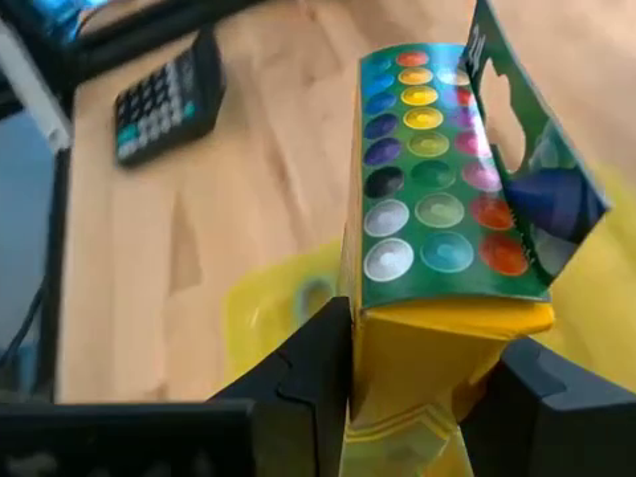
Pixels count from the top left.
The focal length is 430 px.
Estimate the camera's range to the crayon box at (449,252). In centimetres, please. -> 6.9 centimetres.
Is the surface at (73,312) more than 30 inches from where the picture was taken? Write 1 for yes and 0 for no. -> 0
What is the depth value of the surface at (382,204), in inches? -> 3.2 inches.
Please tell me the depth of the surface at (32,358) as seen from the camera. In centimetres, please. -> 36.7 centimetres.
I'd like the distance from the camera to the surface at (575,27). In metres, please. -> 0.368 metres.
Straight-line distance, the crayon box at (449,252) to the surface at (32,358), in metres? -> 0.401 metres.
